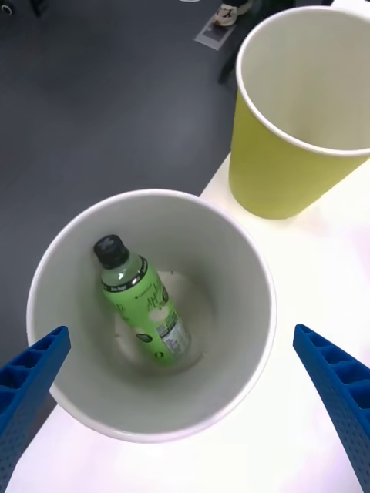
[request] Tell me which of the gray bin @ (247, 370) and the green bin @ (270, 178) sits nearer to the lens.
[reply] gray bin
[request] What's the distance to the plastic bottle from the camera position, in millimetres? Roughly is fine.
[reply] 330
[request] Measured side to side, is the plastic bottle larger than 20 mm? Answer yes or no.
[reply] Yes
